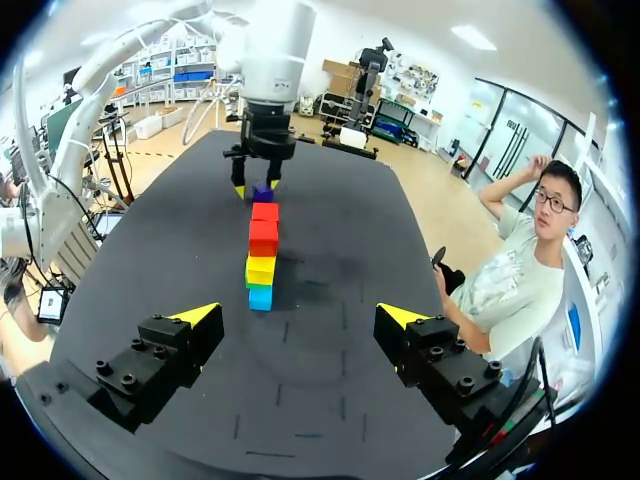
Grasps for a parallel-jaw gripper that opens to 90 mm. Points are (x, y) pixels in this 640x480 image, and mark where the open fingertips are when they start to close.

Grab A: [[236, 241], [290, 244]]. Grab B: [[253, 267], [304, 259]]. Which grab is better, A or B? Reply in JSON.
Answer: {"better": "A", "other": "slips"}

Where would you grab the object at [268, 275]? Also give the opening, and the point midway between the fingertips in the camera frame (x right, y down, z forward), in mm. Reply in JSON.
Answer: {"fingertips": [[241, 245], [285, 249]], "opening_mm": 53, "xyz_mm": [-51, 17, 245]}

